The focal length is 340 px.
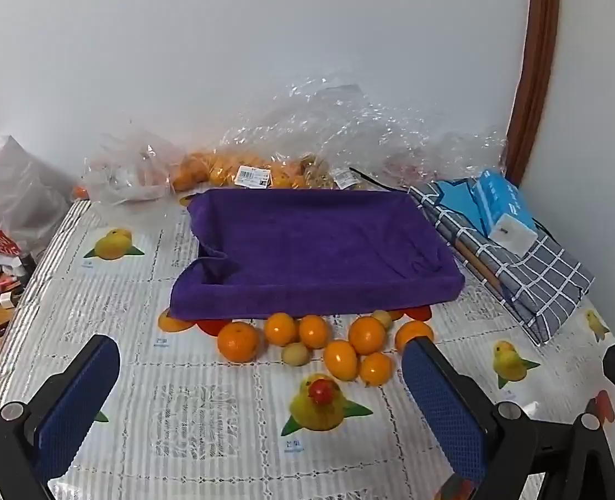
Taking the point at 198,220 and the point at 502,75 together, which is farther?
the point at 502,75

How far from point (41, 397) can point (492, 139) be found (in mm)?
885

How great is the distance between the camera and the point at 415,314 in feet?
1.320

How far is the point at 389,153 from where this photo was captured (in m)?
0.638

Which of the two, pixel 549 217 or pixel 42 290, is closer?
pixel 42 290

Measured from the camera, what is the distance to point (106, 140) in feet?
1.257

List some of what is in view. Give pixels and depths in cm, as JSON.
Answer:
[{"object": "purple towel-lined tray", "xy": [323, 239], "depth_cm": 48.5}]

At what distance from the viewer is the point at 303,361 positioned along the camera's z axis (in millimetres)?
322

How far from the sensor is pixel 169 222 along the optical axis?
1.577ft

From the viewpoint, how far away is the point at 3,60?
1.269 feet

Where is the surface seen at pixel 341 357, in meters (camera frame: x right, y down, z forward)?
(0.034, 0.102, 0.314)

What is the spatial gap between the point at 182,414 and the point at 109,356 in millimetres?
215

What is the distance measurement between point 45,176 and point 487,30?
103.1cm

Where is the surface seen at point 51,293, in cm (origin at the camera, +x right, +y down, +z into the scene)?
(-32.2, 5.9, 33.8)

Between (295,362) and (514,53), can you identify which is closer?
(295,362)

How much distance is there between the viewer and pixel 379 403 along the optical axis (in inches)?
11.94

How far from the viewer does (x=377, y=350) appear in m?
0.334

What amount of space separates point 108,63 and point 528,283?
31.38 inches
